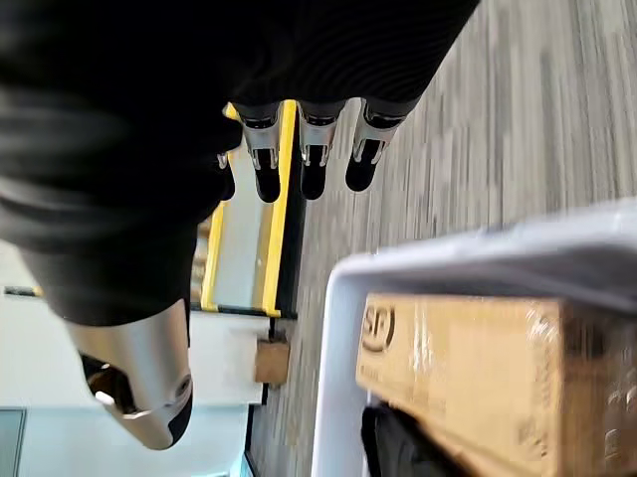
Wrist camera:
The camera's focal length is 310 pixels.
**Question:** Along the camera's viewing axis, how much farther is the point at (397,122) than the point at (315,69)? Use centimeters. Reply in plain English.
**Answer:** In this image, the point at (397,122) is behind the point at (315,69) by roughly 5 cm.

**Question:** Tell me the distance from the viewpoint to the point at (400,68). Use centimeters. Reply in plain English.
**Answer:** The point at (400,68) has a depth from the camera of 8 cm.

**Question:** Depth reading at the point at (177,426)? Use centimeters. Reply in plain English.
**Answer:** From where the picture was taken, the point at (177,426) is about 9 cm away.

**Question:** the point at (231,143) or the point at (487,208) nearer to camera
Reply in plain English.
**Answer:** Between the point at (231,143) and the point at (487,208), the one more in the foreground is the point at (231,143).

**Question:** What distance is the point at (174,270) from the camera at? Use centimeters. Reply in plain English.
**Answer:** From the lens, the point at (174,270) is about 7 cm away.

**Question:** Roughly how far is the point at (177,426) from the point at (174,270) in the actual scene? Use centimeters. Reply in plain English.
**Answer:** Measured in 3D, the distance from the point at (177,426) to the point at (174,270) is 5 cm.

